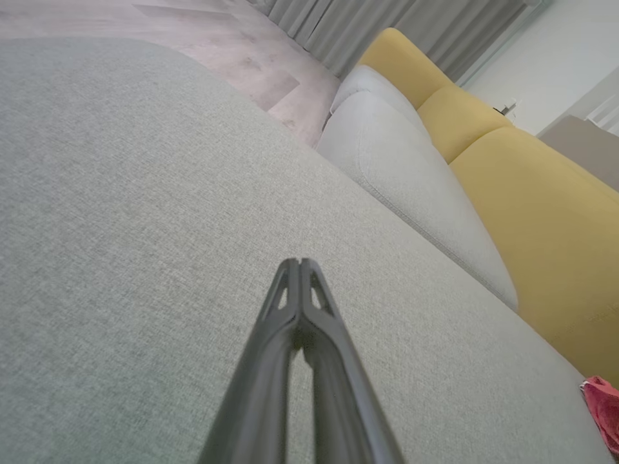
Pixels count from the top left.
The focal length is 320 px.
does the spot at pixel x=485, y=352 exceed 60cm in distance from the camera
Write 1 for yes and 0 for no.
0
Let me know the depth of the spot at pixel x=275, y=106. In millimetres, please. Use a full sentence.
The spot at pixel x=275, y=106 appears at a camera distance of 1612mm.
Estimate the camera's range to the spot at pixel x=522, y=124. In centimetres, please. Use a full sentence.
The spot at pixel x=522, y=124 has a depth from the camera of 187.2cm.
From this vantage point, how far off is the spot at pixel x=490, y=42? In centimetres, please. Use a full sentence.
The z-distance from the camera to the spot at pixel x=490, y=42 is 308.3cm.
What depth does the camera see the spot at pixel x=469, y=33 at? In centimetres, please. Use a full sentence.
From the lens, the spot at pixel x=469, y=33 is about 306.7cm away.
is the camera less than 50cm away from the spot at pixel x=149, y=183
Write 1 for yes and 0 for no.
1
